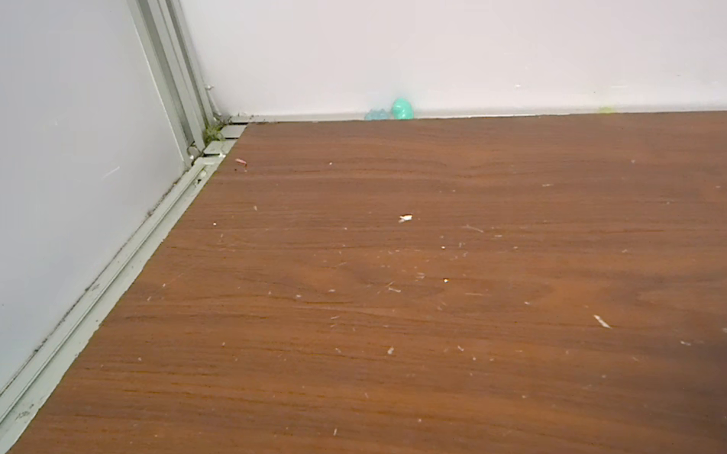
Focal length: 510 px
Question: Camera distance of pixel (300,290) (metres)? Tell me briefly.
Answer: Measured from the camera, pixel (300,290) is 0.302 metres away.

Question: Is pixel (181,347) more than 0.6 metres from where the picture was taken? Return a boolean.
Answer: false

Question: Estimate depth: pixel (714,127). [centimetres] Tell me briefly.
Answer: From the lens, pixel (714,127) is about 38.3 centimetres away.

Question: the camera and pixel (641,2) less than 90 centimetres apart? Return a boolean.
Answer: true

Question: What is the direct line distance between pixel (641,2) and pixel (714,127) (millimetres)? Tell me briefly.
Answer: A string stretched from pixel (641,2) to pixel (714,127) would measure 102 millimetres.

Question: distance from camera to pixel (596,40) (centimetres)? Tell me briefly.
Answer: In this image, the depth of pixel (596,40) is roughly 40.5 centimetres.

